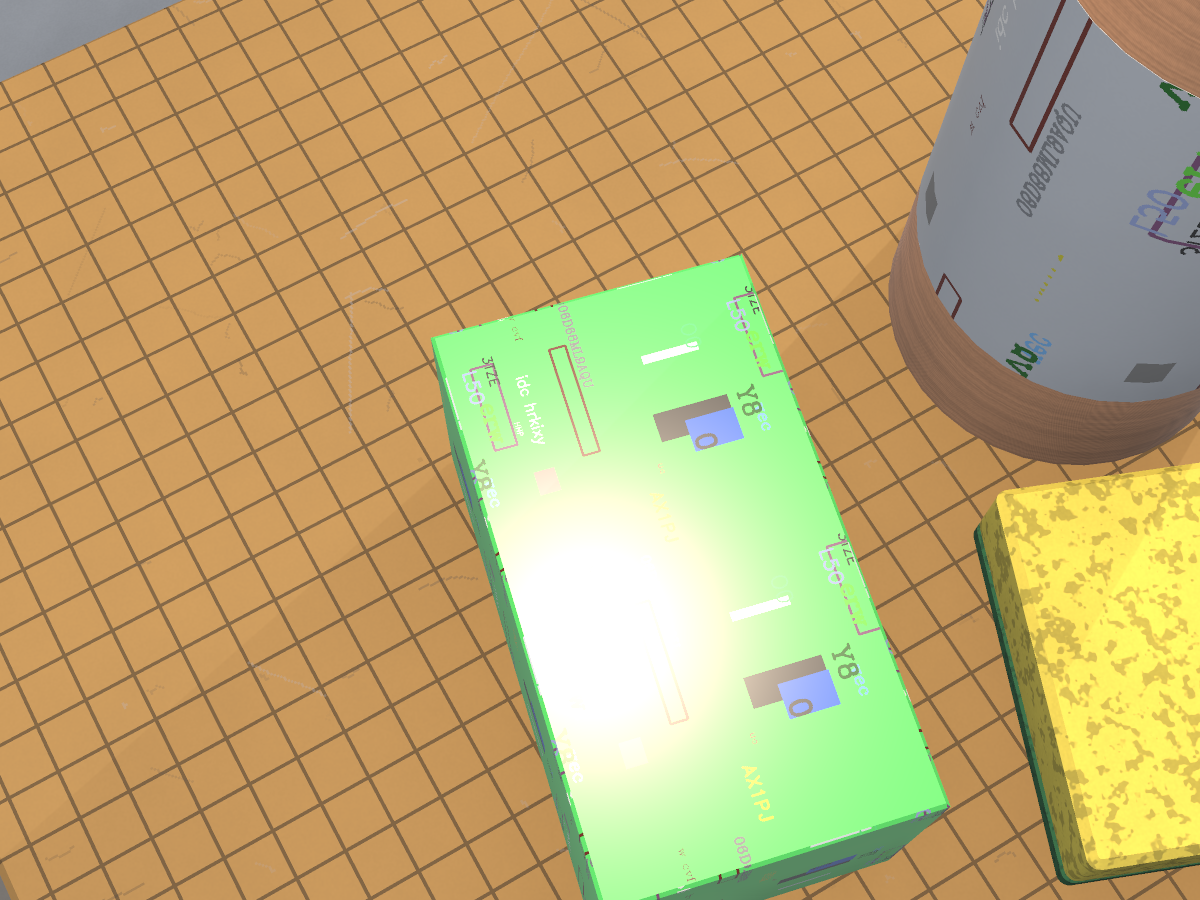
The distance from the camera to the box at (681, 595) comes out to 34.0 centimetres.
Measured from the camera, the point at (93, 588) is 41.3 centimetres away.
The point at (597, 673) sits 33.4 centimetres from the camera.
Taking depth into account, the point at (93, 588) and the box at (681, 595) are 15.5 centimetres apart.
